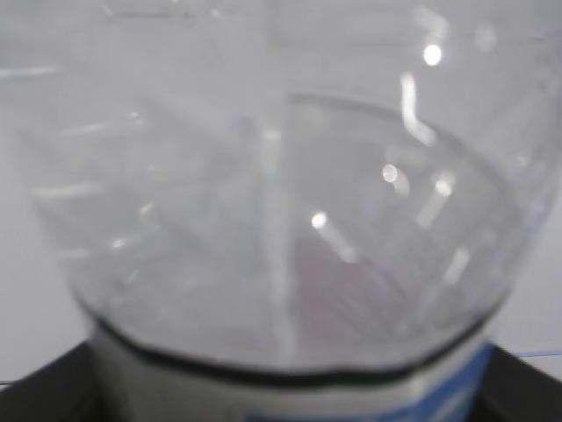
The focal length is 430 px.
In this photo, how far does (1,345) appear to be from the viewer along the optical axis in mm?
418

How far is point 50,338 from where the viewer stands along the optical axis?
42.2 centimetres

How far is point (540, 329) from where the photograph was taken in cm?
32.0

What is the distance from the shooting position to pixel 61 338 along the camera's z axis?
419 millimetres

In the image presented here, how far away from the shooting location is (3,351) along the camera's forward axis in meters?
0.42
